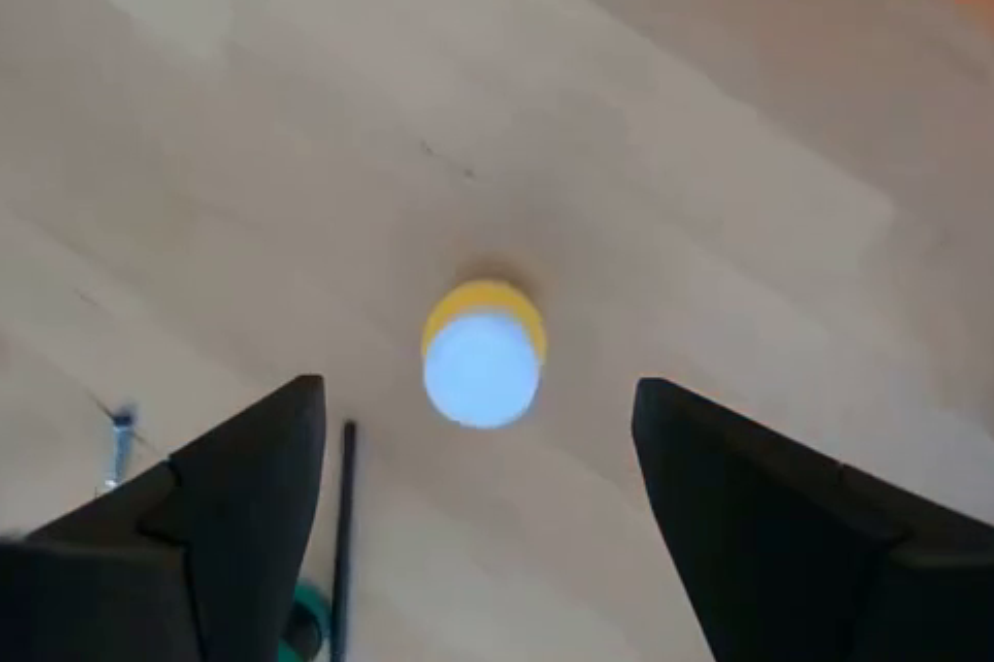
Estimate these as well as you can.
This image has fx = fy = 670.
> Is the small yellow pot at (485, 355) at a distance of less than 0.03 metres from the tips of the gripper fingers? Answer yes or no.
no
